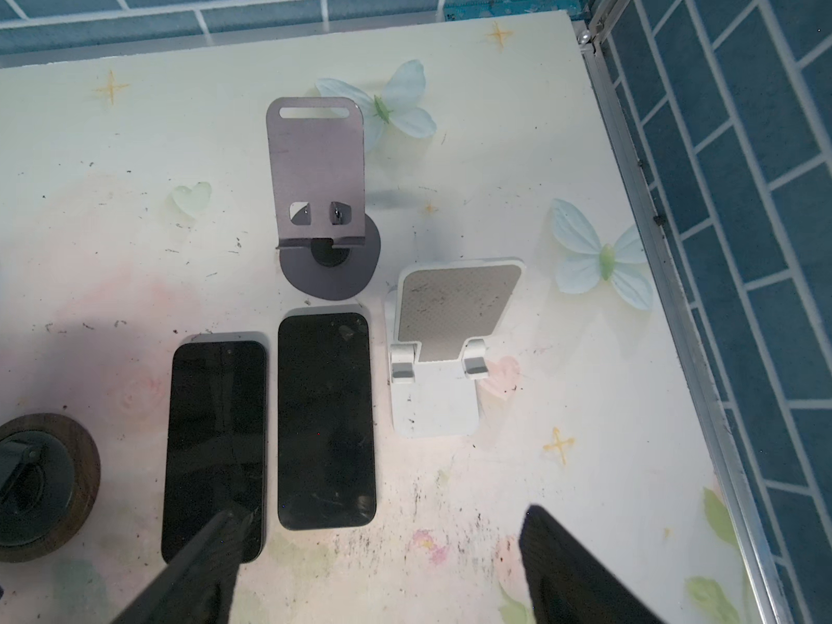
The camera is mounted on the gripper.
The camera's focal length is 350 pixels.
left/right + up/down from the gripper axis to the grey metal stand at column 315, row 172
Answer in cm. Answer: left: 3.7 centimeters and up: 6.8 centimeters
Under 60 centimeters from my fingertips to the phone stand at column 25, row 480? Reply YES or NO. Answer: YES
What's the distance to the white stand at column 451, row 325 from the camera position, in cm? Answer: approx. 21.6 centimeters
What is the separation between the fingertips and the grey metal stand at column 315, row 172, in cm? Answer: approx. 19.6 centimeters
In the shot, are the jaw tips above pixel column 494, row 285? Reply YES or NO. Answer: NO
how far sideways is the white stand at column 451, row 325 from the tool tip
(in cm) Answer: right: 4.8 centimeters
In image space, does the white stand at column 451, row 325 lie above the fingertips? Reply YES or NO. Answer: YES
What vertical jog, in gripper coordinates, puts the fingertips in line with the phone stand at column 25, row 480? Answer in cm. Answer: down: 11.4 centimeters
